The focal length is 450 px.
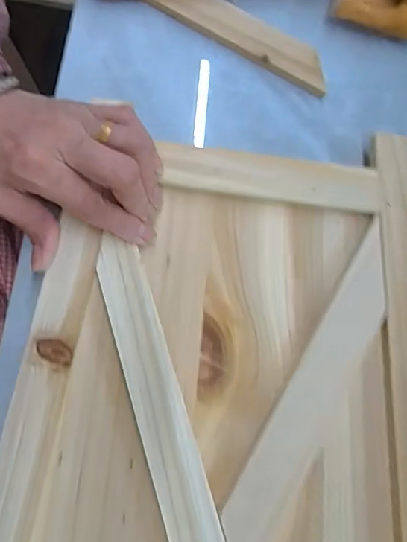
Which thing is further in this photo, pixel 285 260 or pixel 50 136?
pixel 285 260

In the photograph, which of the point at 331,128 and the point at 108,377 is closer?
the point at 108,377

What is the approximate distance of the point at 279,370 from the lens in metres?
0.278

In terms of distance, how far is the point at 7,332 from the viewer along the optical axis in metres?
0.278

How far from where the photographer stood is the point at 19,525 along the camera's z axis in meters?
0.255

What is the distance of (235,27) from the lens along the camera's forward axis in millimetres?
293

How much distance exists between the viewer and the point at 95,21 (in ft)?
0.959

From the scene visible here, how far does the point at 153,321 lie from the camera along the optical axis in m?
0.262

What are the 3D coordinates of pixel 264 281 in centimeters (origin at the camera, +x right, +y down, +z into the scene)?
(3.5, 0.4, 28.0)

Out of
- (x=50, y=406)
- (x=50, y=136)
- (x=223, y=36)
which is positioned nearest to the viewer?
(x=50, y=136)

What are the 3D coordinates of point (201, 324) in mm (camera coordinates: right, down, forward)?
(-2, 28, 277)

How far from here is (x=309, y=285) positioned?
282 millimetres

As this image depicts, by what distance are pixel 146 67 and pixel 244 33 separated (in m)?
0.073

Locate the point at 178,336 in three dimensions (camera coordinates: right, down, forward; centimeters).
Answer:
(-1.6, 3.6, 27.7)

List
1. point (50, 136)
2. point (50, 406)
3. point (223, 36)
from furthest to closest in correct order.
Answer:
point (223, 36) > point (50, 406) > point (50, 136)

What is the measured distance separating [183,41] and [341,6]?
0.367ft

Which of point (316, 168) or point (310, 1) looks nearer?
point (316, 168)

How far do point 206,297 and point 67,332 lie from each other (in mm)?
82

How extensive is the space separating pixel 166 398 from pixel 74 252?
0.093m

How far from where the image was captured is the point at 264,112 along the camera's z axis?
11.86 inches

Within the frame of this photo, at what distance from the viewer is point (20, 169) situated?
216mm

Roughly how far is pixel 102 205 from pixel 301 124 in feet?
0.497

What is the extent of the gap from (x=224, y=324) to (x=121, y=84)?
6.85 inches
